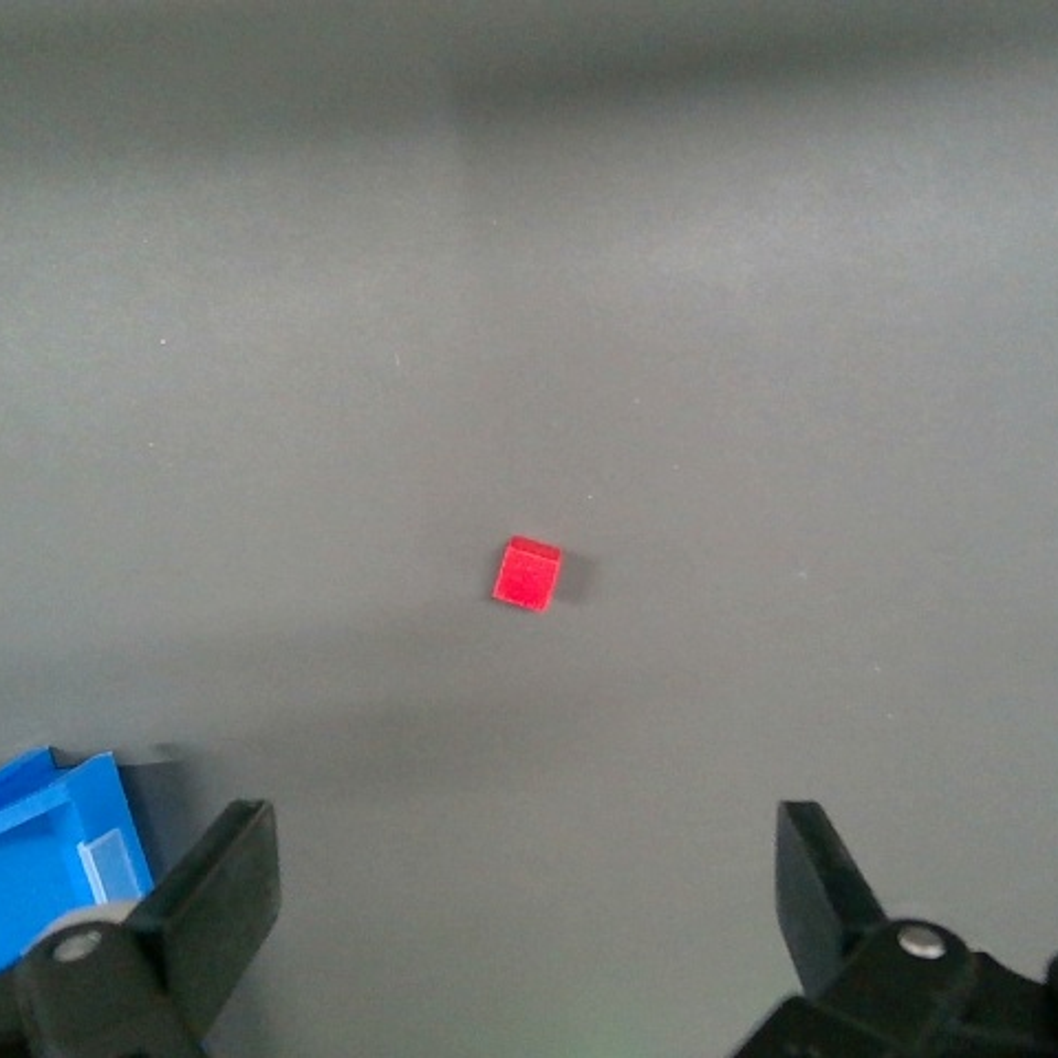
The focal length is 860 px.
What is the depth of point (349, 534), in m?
0.59
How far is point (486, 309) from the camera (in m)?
0.56
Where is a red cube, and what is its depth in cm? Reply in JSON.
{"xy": [527, 578], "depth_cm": 56.0}
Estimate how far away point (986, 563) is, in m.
0.58
